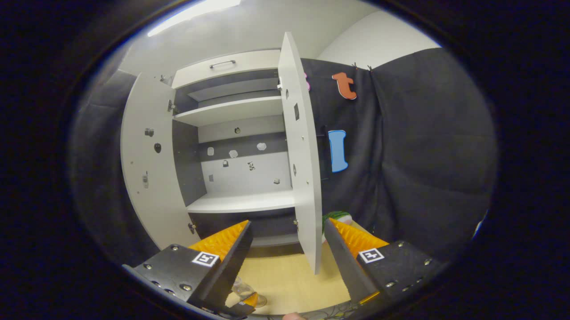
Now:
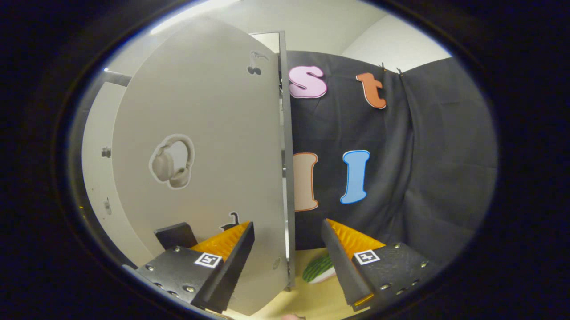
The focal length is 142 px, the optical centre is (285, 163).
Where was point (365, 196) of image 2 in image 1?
[347, 166]
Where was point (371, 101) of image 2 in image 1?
[344, 94]
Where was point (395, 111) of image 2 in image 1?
[365, 100]
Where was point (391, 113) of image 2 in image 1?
[361, 102]
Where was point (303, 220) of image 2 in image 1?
hidden
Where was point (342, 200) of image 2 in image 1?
[330, 169]
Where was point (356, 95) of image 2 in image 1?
[332, 90]
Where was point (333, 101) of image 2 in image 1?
[315, 96]
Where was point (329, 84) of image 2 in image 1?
[312, 83]
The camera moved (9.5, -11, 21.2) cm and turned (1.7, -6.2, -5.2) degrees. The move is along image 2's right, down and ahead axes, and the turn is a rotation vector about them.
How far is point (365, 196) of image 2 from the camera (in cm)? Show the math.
Same point in image 1: (347, 166)
Lens distortion: too large to triangulate
Depth by eye ≈ 67.5 cm
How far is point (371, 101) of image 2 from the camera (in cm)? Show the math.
Same point in image 1: (344, 94)
Lens distortion: too large to triangulate
Depth by eye ≈ 63.3 cm
